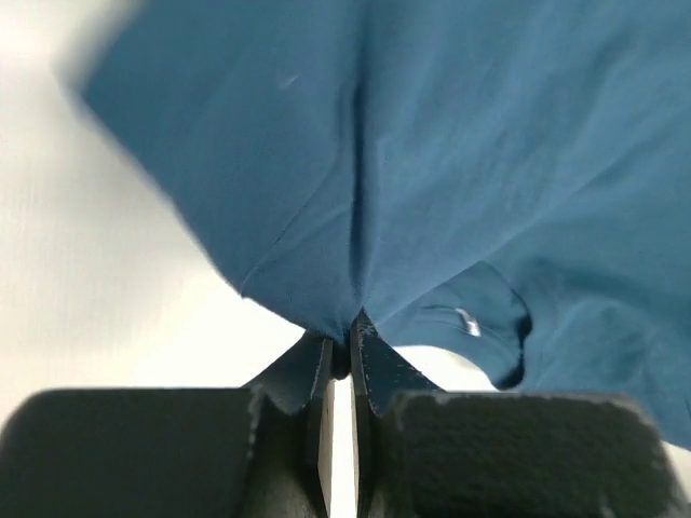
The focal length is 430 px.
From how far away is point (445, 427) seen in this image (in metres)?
0.031

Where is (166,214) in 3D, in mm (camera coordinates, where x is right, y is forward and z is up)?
(-105, 249, 33)

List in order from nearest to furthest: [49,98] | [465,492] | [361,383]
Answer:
[465,492], [361,383], [49,98]

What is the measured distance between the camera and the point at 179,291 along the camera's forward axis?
257 mm

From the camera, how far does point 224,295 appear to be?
0.873 feet

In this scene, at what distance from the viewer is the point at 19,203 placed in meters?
0.225

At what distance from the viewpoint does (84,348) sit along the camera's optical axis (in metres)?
0.244

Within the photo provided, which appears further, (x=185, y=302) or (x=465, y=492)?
(x=185, y=302)

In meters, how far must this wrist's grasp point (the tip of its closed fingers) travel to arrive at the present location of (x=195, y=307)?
0.144

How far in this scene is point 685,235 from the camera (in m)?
0.249

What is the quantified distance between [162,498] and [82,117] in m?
0.260

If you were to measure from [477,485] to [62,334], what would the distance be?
272 millimetres

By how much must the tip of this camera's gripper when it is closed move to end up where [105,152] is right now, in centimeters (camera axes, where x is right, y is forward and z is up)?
(-13.3, 8.5, 8.3)

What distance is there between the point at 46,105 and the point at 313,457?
252mm

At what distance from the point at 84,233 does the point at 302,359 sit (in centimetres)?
20.3

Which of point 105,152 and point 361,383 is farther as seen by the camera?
point 105,152

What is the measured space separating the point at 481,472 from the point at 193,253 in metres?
0.250

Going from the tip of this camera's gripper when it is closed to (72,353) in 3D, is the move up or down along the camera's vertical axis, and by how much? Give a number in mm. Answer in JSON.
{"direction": "down", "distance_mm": 31}

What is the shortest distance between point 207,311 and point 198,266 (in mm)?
29

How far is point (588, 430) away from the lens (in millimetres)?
31

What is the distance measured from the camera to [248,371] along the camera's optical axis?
279mm

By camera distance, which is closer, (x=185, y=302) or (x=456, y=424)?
(x=456, y=424)

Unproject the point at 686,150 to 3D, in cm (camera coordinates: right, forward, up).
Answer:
(19.6, 23.6, 6.9)

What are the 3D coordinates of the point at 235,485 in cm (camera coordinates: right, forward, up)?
(-0.8, 3.1, -1.6)

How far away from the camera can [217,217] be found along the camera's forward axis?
194 mm

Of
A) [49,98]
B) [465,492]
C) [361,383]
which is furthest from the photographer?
[49,98]

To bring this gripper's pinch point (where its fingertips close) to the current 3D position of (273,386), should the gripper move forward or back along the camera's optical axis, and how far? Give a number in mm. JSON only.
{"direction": "back", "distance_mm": 71}
